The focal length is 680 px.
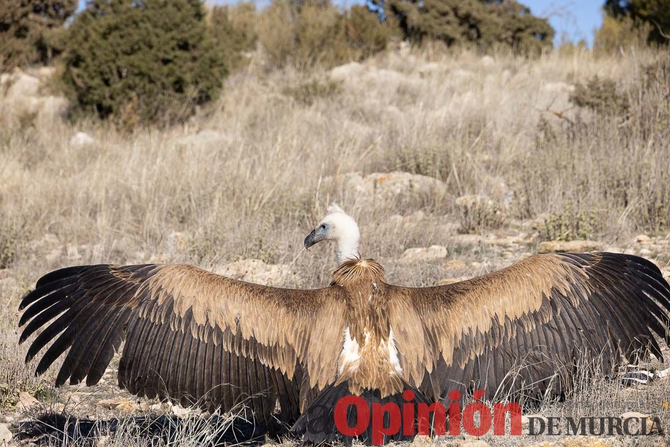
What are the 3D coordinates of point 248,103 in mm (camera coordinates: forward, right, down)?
(13828, -1778, -2453)

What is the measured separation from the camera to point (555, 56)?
15.1m

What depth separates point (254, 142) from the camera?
10.3m

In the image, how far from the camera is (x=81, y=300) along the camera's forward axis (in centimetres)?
372

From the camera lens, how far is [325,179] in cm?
872

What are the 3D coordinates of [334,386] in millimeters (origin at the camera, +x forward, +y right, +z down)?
(3426, -1, 829)

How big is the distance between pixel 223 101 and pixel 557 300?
438 inches

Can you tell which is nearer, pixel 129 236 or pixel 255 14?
pixel 129 236

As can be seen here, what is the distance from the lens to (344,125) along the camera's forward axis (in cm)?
1066

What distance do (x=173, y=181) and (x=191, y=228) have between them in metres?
1.20

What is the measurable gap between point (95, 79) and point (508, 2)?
38.4ft

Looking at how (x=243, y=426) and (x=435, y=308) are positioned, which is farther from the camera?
(x=243, y=426)

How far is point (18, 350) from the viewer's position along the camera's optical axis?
466 cm

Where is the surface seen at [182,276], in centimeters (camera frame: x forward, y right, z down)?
(376, -85, 29)

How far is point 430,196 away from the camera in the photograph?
850 cm

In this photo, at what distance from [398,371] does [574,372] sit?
1.07 meters

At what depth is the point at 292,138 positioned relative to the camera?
10266 mm

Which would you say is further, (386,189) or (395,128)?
(395,128)

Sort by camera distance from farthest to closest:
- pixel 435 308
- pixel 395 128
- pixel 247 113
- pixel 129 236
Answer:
pixel 247 113 > pixel 395 128 > pixel 129 236 > pixel 435 308

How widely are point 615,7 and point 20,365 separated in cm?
2189

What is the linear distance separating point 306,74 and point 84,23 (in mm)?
4587

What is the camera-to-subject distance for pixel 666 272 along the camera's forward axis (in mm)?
5586

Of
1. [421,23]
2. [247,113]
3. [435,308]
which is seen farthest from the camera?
[421,23]
